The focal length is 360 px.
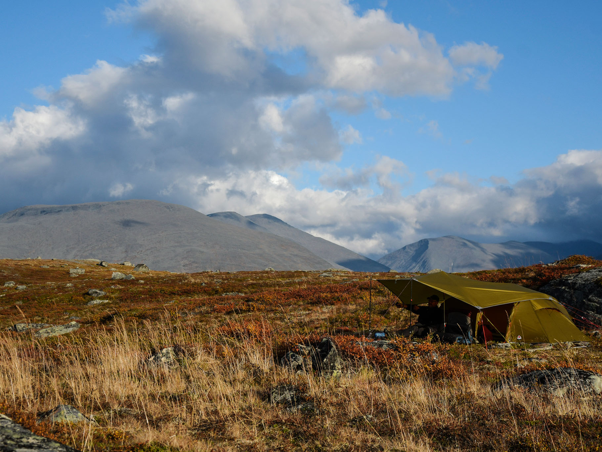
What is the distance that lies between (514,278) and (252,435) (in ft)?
83.8

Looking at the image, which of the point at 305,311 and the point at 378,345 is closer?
the point at 378,345

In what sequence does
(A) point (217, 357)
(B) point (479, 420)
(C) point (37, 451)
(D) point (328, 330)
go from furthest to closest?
(D) point (328, 330)
(A) point (217, 357)
(B) point (479, 420)
(C) point (37, 451)

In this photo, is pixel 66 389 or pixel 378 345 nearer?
pixel 66 389

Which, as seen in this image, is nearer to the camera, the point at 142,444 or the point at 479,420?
the point at 142,444

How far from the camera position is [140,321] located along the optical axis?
21.0 metres

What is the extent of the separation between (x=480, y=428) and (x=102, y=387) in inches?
303

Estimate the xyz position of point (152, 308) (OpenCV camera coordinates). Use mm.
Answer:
(-10313, 5801, 25109)

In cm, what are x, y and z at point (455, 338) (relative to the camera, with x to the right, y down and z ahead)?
(600, 440, 1378)

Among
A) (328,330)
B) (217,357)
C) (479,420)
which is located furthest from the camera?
(328,330)

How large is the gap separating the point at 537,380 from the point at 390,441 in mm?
4548

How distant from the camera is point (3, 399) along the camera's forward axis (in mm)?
6359

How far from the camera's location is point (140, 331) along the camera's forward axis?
17.8 meters

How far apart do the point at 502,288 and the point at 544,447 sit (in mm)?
10372

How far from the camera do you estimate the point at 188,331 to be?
15.8m

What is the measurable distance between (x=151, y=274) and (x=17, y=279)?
751 inches

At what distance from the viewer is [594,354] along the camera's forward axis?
11166 millimetres

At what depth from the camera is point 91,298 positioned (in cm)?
3244

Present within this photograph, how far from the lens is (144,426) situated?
603cm

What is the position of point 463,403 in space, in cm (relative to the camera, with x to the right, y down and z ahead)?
(320, 349, 696)

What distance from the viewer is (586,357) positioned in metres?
10.9

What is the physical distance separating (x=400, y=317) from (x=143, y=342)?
40.8ft

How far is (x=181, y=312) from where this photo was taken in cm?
2325
